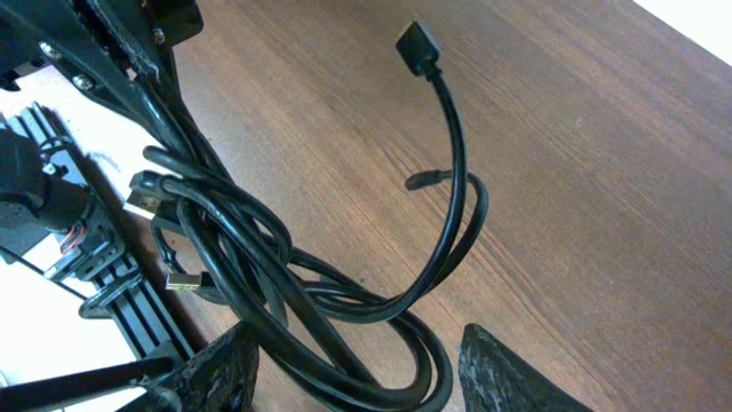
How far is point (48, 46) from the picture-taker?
13.5 centimetres

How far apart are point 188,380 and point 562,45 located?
1.973ft

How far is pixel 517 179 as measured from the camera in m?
0.466

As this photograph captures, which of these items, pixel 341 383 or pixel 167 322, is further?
pixel 167 322

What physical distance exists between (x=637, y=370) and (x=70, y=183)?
70.0cm

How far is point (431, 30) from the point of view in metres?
0.539

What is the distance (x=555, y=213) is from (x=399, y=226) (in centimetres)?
19.0

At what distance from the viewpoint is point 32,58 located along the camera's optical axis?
0.160 metres

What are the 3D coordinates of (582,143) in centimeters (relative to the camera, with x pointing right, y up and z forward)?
(28.1, 7.9, 47.1)

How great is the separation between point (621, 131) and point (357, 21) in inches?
15.53

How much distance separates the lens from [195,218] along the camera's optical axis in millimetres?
125

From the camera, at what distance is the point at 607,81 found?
492 mm

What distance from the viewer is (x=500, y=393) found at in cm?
6.9

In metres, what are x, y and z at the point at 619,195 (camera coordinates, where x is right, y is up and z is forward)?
(0.313, 0.013, 0.449)

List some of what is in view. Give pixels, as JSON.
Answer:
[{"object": "black plug", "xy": [418, 46]}]

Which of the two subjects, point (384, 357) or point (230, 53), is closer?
point (384, 357)

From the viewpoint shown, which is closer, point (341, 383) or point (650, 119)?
point (341, 383)

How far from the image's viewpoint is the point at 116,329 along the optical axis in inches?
18.37
